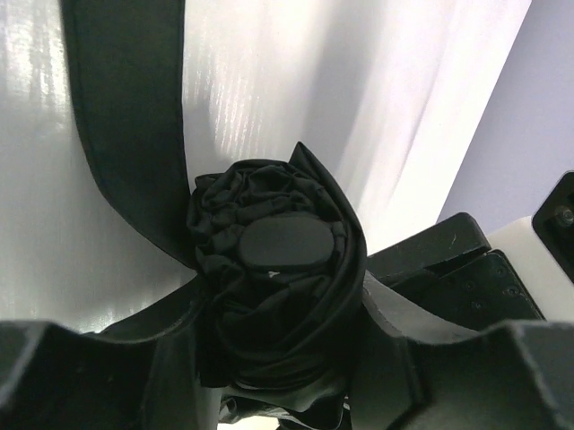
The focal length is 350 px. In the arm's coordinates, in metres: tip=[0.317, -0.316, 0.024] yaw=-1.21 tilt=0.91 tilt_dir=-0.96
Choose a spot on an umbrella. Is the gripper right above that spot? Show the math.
Umbrella: pixel (277, 245)
Going straight down, the gripper lands at: (246, 236)
Offset right in the image ≈ -0.031 m (measured parallel to the ground, though from here the point appears right of the landing spot)
Offset up in the image ≈ 0.045 m (measured parallel to the ground, though from here the point appears below the landing spot)
Image right, in the arm's axes = (cos(yaw), sin(yaw)) = (cos(-1.21), sin(-1.21)) = (0.353, -0.936)
Image up, in the arm's axes = (-sin(yaw), cos(yaw)) = (0.936, 0.353)
Move = offset right × image right + offset up × image up = -0.031 × (0.353, -0.936) + 0.045 × (0.936, 0.353) = (0.031, 0.045) m
Target = tip + move = (0.317, -0.316) + (0.031, 0.045) = (0.348, -0.271) m
Length of the move = √(0.031² + 0.045²) = 0.055 m
Lined up (within 0.02 m)? 0.055 ≥ 0.02, so no
